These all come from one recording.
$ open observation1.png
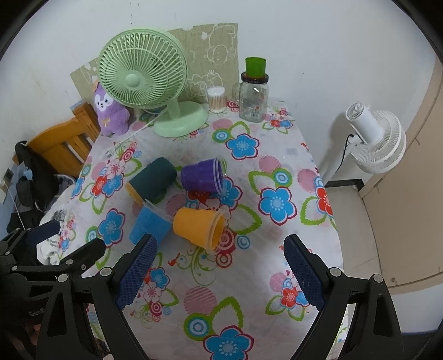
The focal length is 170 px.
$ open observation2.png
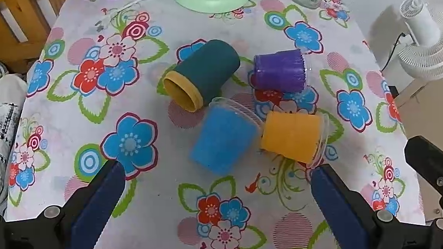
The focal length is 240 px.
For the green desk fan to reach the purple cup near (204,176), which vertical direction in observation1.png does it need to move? down
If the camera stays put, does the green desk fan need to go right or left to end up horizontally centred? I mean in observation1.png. right
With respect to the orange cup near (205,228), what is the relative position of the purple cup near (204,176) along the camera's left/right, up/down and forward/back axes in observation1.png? left by 0.007 m, up by 0.081 m, forward by 0.060 m
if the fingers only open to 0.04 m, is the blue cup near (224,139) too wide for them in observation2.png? yes
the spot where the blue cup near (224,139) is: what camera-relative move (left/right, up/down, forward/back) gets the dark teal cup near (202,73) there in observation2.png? right by 0.028 m, down by 0.081 m, back by 0.048 m
